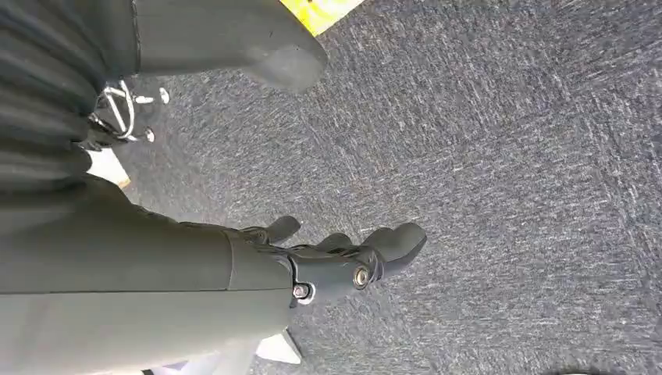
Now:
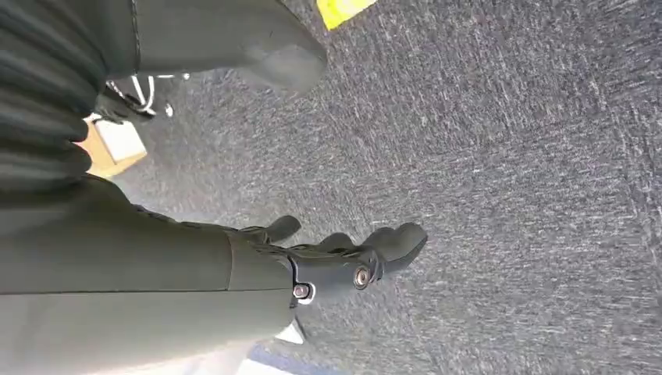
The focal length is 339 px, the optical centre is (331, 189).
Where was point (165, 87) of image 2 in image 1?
[145, 112]
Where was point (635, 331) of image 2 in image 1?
[624, 314]
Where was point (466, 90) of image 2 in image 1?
[439, 92]
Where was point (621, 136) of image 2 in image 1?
[587, 124]
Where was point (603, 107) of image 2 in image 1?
[568, 98]
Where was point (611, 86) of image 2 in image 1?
[572, 77]
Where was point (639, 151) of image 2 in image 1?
[605, 137]
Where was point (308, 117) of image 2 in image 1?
[289, 131]
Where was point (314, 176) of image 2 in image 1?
[299, 190]
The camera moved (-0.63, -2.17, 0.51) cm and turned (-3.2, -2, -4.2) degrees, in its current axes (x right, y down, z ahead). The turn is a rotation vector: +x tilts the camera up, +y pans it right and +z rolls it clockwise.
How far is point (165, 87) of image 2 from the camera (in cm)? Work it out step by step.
Same point in image 1: (145, 112)
Lens distortion: small
Without the rotation = (145, 112) rotated by (3.2, 2, 4.2) degrees = (164, 80)
Shift in y = 80 − 87 = -7 px, too small to triangulate
Depth by eye ≈ 114.0 cm
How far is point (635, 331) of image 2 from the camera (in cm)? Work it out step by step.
Same point in image 1: (624, 314)
Lens distortion: small
Without the rotation = (624, 314) rotated by (3.2, 2, 4.2) degrees = (629, 318)
Shift in y = 318 − 331 = -13 px
Pixels from centre = 318 − 189 = 129 px
Depth = (focal length × move down − pixels from centre × move ahead) / shift = (339 × (-2.17) − 129 × 0.51) / (-13) = (-735.63 − 65.79) / (-13) = -801.42 / (-13) = 61.6 cm
